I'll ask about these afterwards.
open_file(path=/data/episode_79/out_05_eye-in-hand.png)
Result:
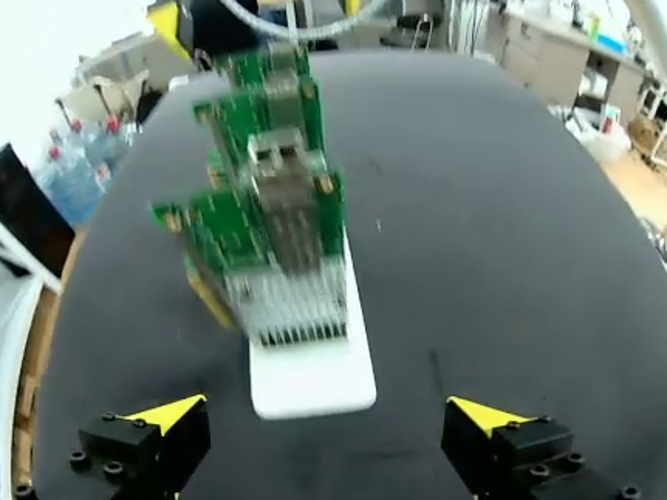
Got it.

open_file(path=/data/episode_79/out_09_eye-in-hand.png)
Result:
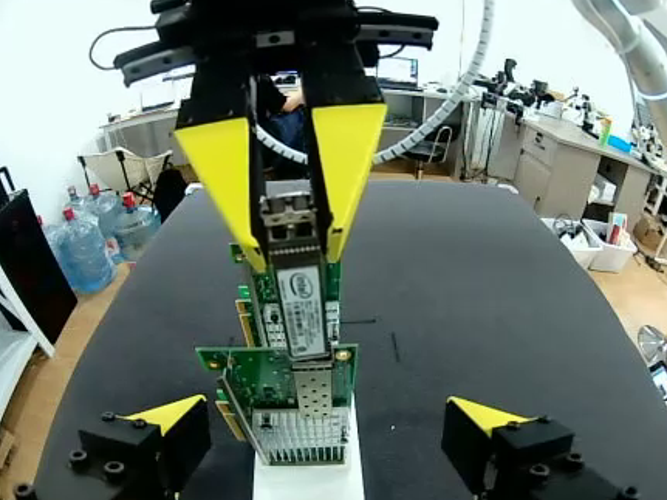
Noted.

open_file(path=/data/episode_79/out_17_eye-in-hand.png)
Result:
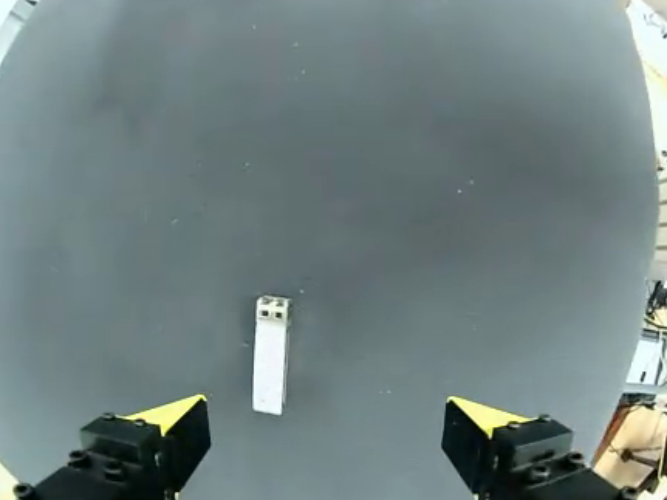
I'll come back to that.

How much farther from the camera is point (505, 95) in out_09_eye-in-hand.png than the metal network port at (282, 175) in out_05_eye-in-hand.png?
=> 1670 millimetres
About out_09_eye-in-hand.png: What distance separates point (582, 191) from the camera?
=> 1597 millimetres
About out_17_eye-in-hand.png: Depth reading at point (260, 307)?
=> 140 millimetres
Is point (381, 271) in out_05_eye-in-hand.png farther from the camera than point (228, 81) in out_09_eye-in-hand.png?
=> Yes
